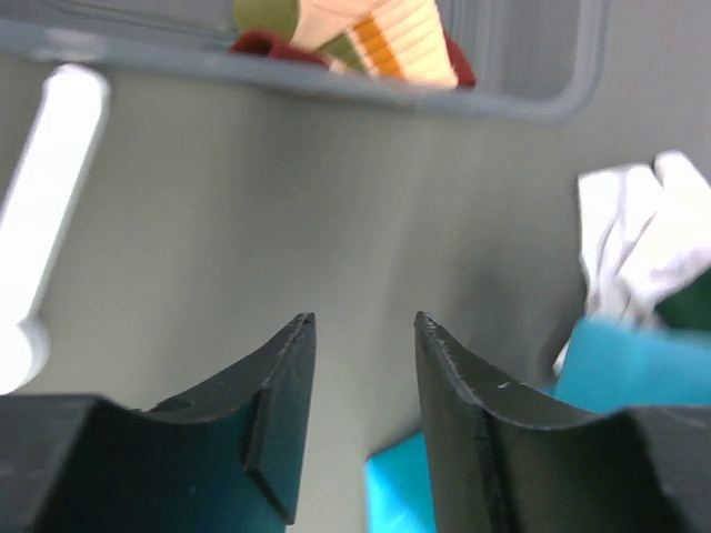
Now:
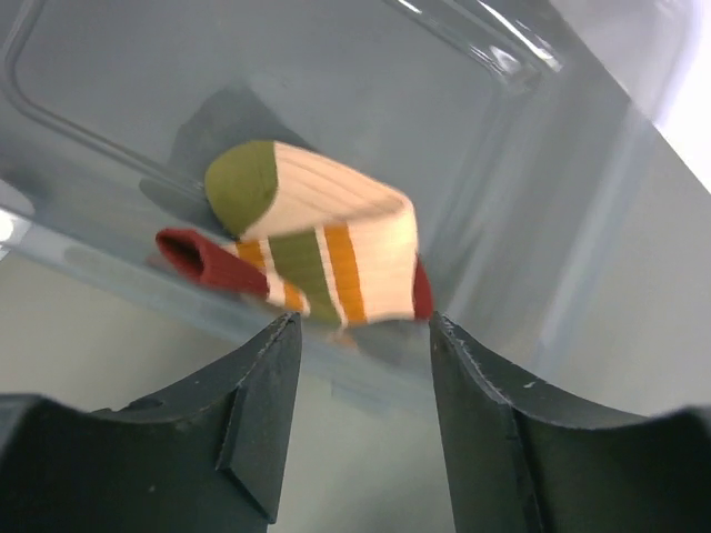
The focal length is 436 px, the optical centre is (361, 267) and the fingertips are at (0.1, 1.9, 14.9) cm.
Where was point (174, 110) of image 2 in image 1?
out of view
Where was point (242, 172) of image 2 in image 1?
[265, 1]
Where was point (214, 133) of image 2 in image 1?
out of view
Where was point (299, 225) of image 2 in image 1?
[331, 31]
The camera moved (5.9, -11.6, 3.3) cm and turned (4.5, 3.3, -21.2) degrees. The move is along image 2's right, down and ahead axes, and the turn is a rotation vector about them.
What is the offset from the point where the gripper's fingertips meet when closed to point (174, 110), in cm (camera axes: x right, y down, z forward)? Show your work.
Same point in image 1: out of view, so can't triangulate
Estimated depth ≈ 27.6 cm
Right of the camera ≈ -11.9 cm
Down from the camera ≈ -10.1 cm
From the fingertips = (right, down, depth) − fingertips = (-11.9, -10.1, 27.6) − (0.1, 1.9, 14.9) = (-12.0, -12.0, 12.7) cm
Is that point where the fingertips would close? no
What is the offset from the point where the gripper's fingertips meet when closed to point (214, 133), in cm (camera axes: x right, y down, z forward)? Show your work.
Same point in image 1: out of view, so can't triangulate
Estimated depth ≈ 28.2 cm
Right of the camera = (x − centre x) × depth / focal length = (214 − 361) × 28.2 / 436 = -9.5 cm
Down from the camera = (y − centre y) × depth / focal length = (133 − 267) × 28.2 / 436 = -8.7 cm
From the fingertips = (right, down, depth) − fingertips = (-9.5, -8.7, 28.2) − (0.1, 1.9, 14.9) = (-9.6, -10.6, 13.3) cm
Is that point where the fingertips would close? no
